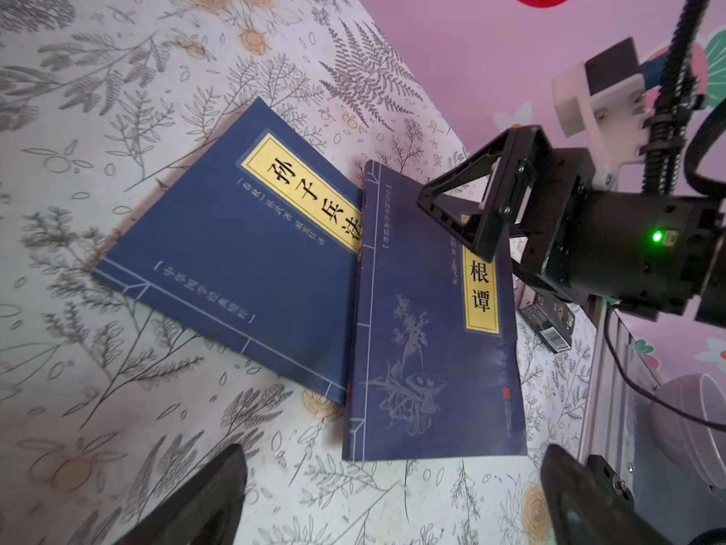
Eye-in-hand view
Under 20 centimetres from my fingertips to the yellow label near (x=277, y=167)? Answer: yes
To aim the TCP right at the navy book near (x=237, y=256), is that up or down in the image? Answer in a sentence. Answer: Shift up, then it points at the navy book near (x=237, y=256).
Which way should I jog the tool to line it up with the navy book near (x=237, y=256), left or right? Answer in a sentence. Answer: That's left.
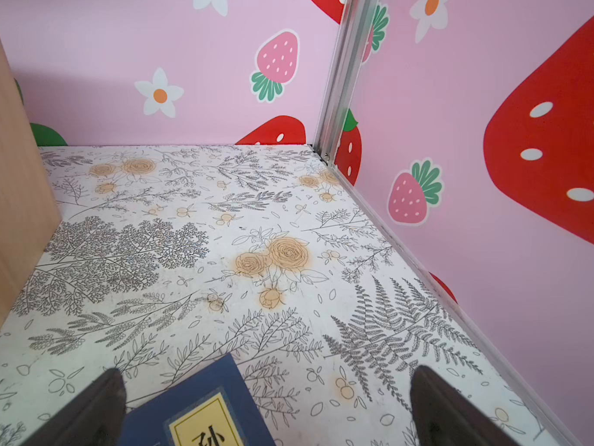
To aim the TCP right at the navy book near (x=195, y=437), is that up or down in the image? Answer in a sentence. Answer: Shift down, then it points at the navy book near (x=195, y=437).
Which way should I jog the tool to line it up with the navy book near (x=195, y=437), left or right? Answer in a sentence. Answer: That's left.
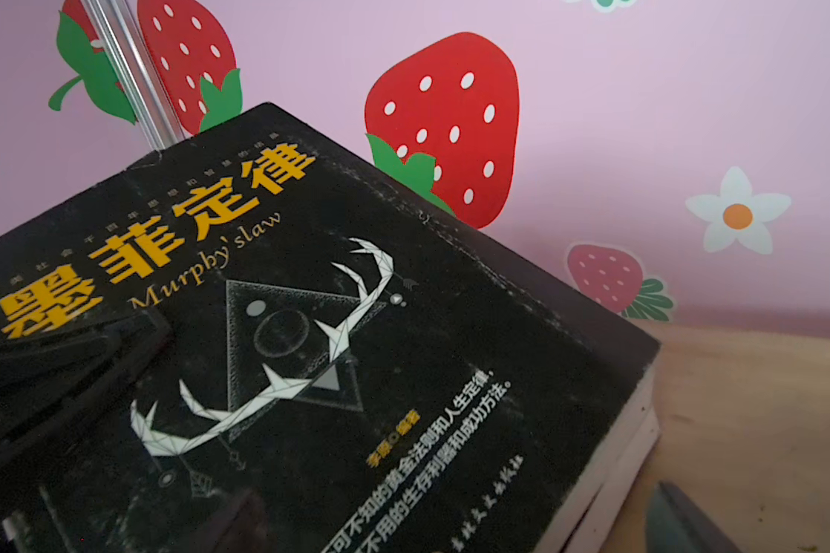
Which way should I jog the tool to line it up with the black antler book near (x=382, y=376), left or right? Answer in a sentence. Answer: That's left.
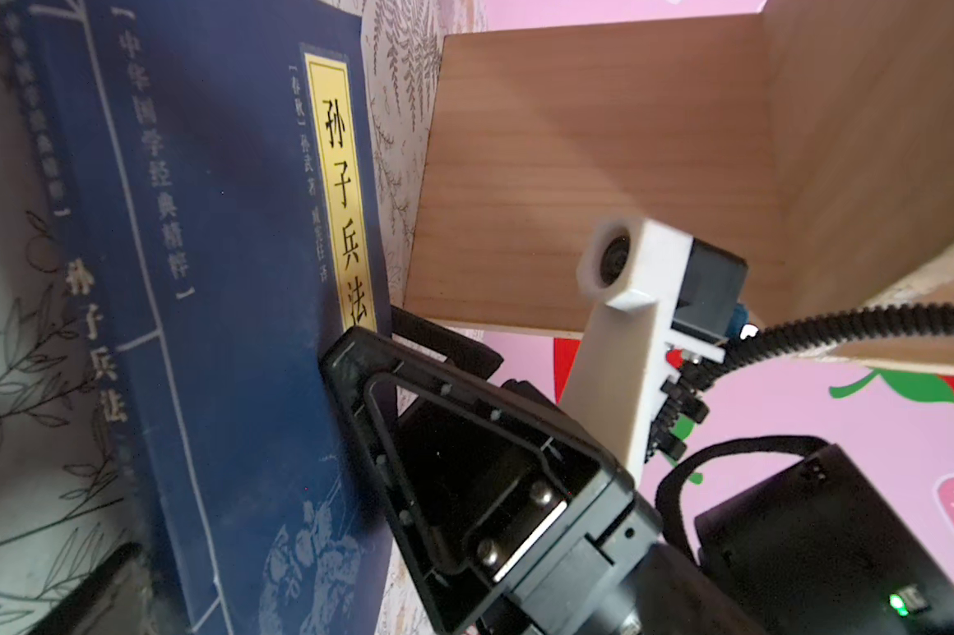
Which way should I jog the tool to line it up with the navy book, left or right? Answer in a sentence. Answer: That's left.
